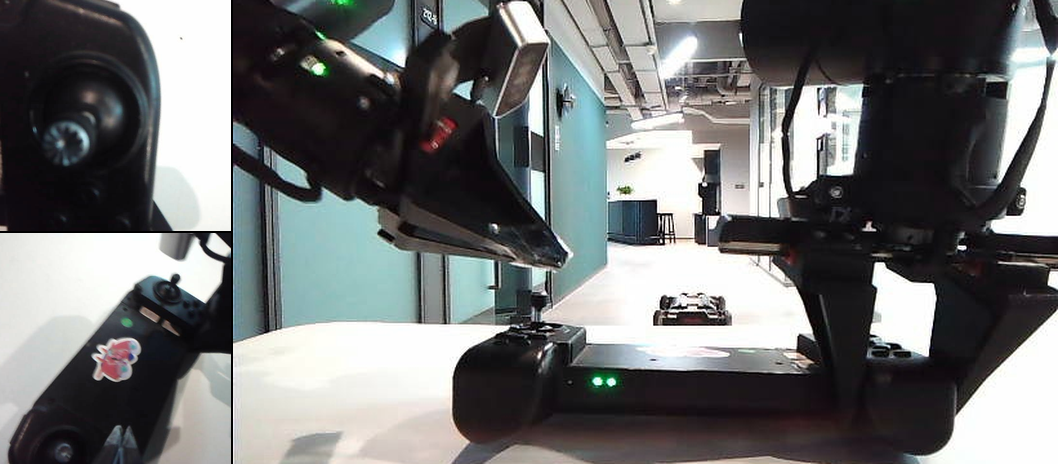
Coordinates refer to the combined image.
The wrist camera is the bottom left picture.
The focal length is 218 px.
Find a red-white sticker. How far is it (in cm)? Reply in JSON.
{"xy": [116, 359], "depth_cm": 17.7}
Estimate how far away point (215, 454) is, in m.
0.210
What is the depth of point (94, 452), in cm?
13.4
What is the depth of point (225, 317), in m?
0.182
